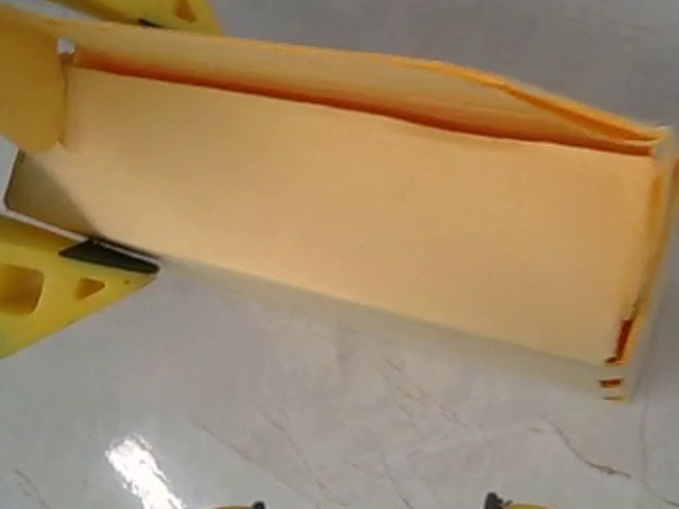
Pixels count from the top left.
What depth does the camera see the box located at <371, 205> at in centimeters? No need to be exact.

Around 15 centimetres.

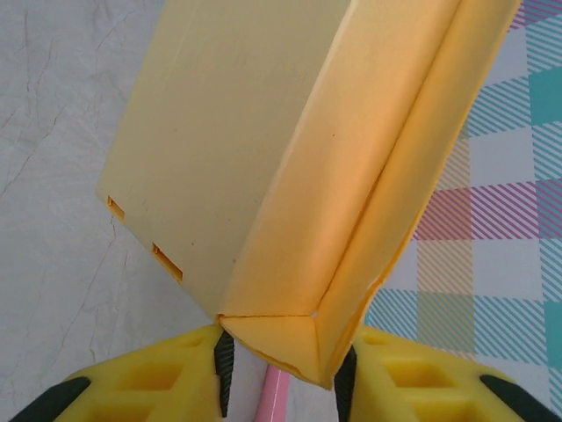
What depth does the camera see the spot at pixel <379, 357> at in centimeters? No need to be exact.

Around 7 centimetres.

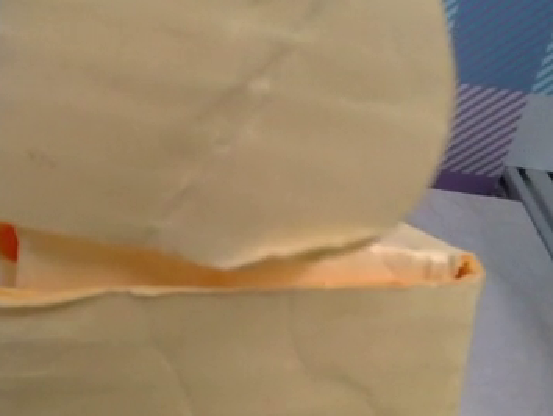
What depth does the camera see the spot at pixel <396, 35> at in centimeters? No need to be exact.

Around 5 centimetres.

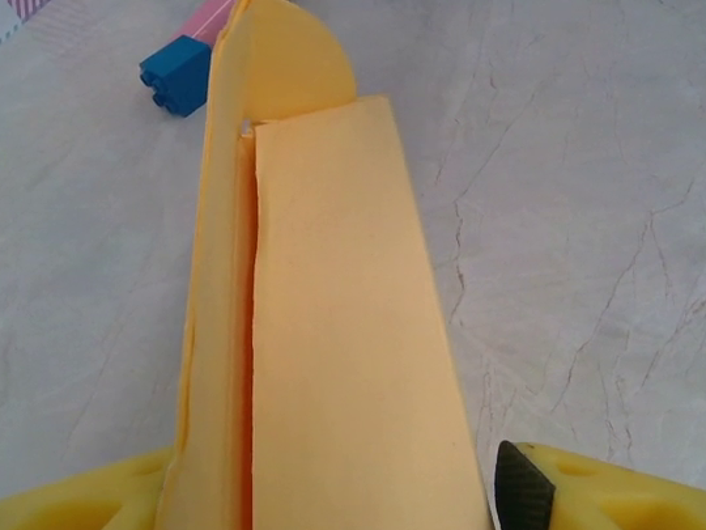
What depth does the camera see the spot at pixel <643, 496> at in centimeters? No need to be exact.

Around 7 centimetres.

